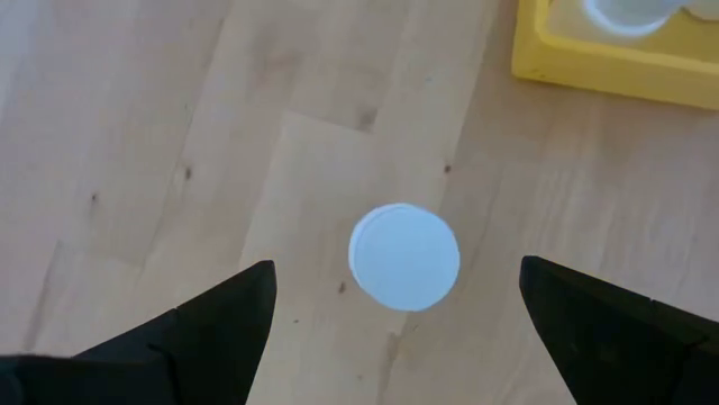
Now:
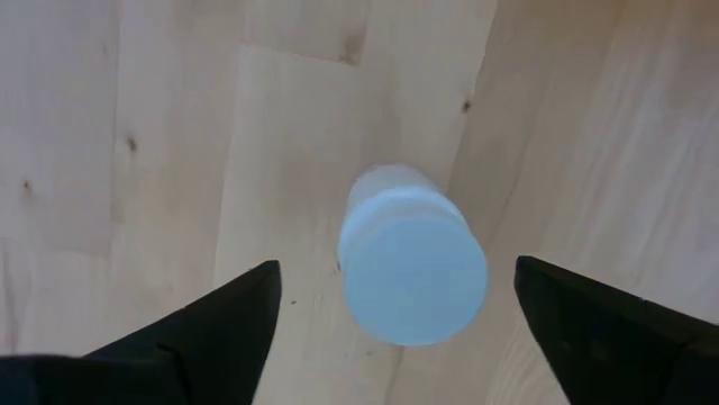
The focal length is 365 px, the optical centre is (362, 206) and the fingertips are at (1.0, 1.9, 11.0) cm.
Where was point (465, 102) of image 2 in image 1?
[446, 166]
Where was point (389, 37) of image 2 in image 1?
[393, 116]
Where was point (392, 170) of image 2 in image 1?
[391, 206]
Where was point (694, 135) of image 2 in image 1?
[617, 207]
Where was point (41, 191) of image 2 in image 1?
[104, 204]
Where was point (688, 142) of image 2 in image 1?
[612, 212]
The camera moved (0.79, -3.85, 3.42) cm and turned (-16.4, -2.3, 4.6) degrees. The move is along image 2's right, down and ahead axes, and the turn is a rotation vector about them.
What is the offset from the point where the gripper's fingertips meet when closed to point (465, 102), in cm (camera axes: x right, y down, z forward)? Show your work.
Same point in image 1: (446, 166)
Lens distortion: small
With the camera's turn undone = (446, 166) rotated by (16.4, 2.3, -4.6) degrees = (461, 45)
Disparity in y = 45 - 102 = -57 px
Pixels from centre = 45 - 206 = -161 px
Depth = (focal length * move down - pixels from centre * move ahead) / disparity = (365 * (-3.85) - (-161) * 3.42) / (-57) = (-1405.25 - (-550.62)) / (-57) = -854.63 / (-57) = 15.0 cm
Right of the camera = (x - centre x) * depth / focal length = (465 - 362) * 15.0 / 365 = 4.2 cm
Down from the camera = (y - centre y) * depth / focal length = (102 - 206) * 15.0 / 365 = -4.3 cm
From the fingertips = (right, down, depth) - fingertips = (4.2, -4.3, 15.0) - (1.0, 1.9, 11.0) = (3.2, -6.2, 4.0) cm
Between the fingers? no
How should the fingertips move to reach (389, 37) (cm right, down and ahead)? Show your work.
Same point in image 1: (393, 116)
Lens distortion: small
With the camera's turn undone = (393, 116) rotated by (16.4, 2.3, -4.6) degrees = (400, -11)
Disparity in y = -11 - 37 = -48 px
Pixels from centre = -11 - 206 = -217 px
Depth = (focal length * move down - pixels from centre * move ahead) / disparity = (365 * (-3.85) - (-217) * 3.42) / (-48) = (-1405.25 - (-742.14)) / (-48) = -663.11 / (-48) = 13.8 cm
Right of the camera = (x - centre x) * depth / focal length = (389 - 362) * 13.8 / 365 = 1.0 cm
Down from the camera = (y - centre y) * depth / focal length = (37 - 206) * 13.8 / 365 = -6.4 cm
From the fingertips = (right, down, depth) - fingertips = (1.0, -6.4, 13.8) - (1.0, 1.9, 11.0) = (0.0, -8.3, 2.8) cm
Between the fingers? no
